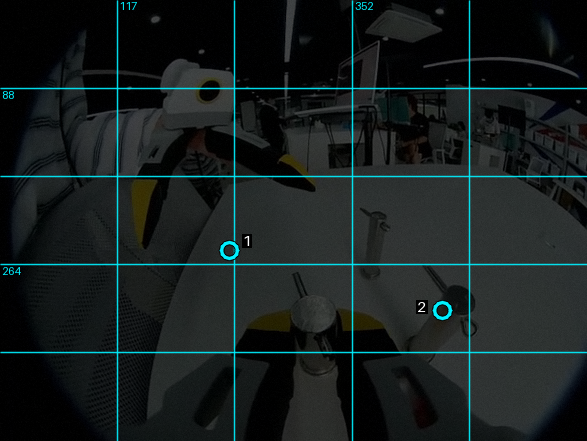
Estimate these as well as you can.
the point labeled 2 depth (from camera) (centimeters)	6.8
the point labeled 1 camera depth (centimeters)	22.8
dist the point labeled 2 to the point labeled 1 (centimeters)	22.6
